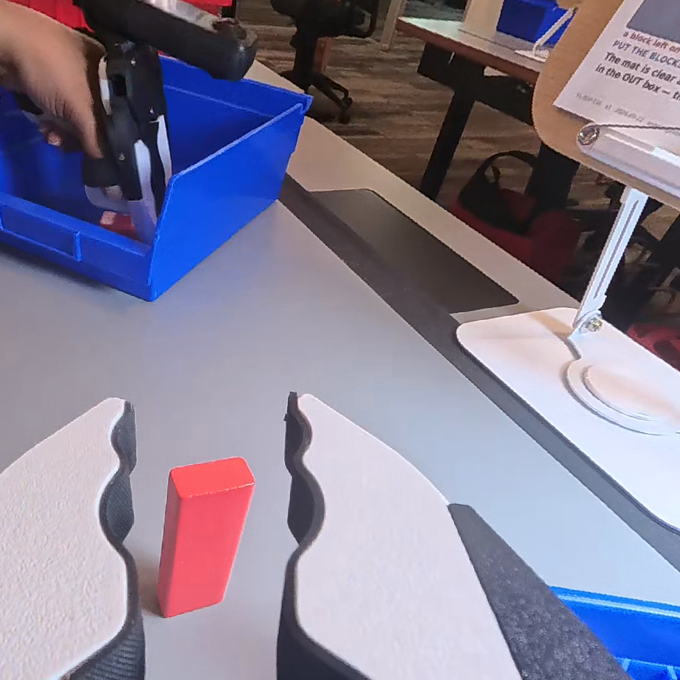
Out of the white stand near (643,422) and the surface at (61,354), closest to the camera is the surface at (61,354).
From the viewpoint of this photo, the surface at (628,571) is 34.1cm away.
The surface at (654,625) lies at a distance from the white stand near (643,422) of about 29.2cm.
